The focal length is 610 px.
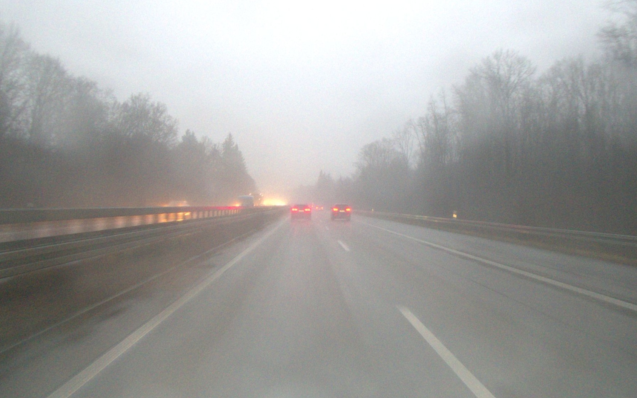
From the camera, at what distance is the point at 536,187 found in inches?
1593

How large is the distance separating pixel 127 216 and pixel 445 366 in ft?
33.1

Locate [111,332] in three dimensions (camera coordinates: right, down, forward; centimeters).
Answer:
(-245, 151, 722)

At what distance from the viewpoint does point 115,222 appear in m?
13.1

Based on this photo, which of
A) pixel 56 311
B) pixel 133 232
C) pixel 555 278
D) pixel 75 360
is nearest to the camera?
pixel 75 360

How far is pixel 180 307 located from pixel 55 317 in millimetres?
2236

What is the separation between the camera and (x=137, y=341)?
271 inches

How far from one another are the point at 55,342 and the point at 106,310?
66.2 inches

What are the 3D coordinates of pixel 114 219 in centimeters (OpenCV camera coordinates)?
(-436, 42, 1304)

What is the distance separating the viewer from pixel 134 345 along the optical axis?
21.7 feet

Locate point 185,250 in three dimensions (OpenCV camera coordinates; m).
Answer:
(-3.65, 1.34, 16.80)

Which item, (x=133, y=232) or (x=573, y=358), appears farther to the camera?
(x=133, y=232)

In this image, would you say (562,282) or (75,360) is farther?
(562,282)

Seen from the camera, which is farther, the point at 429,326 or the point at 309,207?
the point at 309,207

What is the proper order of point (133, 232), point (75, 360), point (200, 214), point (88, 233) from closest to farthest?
point (75, 360) → point (88, 233) → point (133, 232) → point (200, 214)

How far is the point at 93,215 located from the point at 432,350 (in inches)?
298

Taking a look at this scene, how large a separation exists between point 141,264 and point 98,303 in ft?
14.1

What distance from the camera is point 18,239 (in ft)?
29.7

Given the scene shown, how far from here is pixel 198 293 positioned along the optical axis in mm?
10404

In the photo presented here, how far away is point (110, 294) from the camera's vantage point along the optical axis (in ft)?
29.4

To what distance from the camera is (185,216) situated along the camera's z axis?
2110cm

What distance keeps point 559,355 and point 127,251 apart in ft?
34.7

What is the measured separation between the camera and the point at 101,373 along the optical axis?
539cm
